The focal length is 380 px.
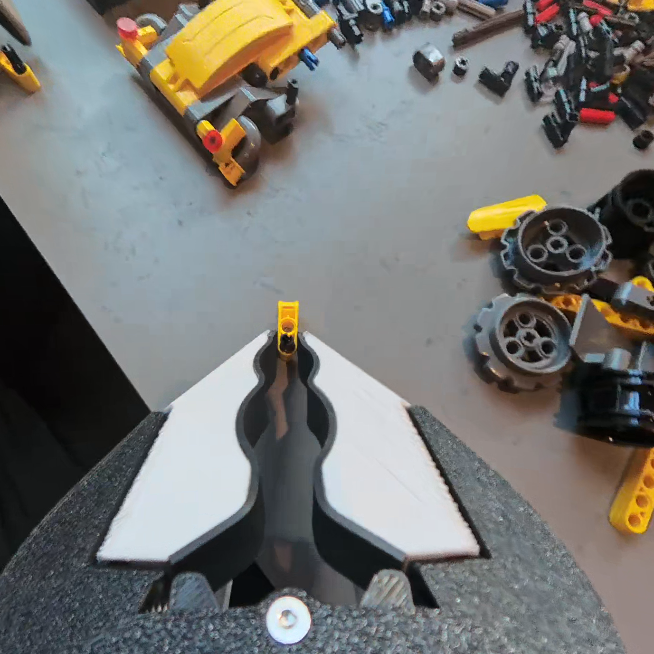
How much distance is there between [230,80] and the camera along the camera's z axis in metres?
0.176

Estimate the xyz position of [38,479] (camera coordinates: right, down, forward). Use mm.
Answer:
(-179, 95, 210)

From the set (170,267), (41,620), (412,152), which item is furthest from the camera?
(412,152)

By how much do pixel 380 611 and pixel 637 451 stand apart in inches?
6.26

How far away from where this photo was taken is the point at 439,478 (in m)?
0.077

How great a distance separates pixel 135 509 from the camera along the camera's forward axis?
0.064m

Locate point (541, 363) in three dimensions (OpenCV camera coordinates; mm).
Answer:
(82, 16, 156)

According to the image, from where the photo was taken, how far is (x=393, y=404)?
0.098 meters

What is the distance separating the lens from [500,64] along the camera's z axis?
8.86 inches

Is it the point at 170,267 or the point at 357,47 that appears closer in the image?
the point at 170,267

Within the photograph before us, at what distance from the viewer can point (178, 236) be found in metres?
0.168

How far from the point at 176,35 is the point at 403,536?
205mm

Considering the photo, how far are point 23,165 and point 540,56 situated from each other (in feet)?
0.857

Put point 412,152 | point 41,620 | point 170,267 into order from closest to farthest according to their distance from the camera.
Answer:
1. point 41,620
2. point 170,267
3. point 412,152

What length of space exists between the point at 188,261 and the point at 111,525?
123mm

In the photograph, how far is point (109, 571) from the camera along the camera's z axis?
53 millimetres

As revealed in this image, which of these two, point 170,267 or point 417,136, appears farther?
point 417,136

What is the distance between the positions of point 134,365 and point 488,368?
0.140m

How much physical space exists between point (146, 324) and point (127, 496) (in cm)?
9.9

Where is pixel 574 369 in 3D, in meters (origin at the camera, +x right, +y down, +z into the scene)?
(0.101, 0.020, 0.168)

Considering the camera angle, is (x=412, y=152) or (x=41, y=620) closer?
(x=41, y=620)

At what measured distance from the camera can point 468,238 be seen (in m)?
0.186

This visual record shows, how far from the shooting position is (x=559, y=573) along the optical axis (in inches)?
2.37
